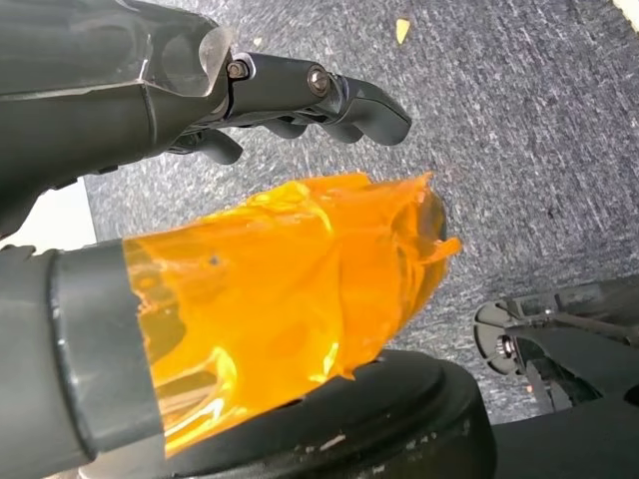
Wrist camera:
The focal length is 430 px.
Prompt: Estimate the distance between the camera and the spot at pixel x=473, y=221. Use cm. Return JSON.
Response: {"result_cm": 54.8}

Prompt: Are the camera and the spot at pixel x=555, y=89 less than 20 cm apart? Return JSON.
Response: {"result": false}

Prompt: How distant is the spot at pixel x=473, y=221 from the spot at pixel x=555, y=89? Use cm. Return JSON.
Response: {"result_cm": 16.7}

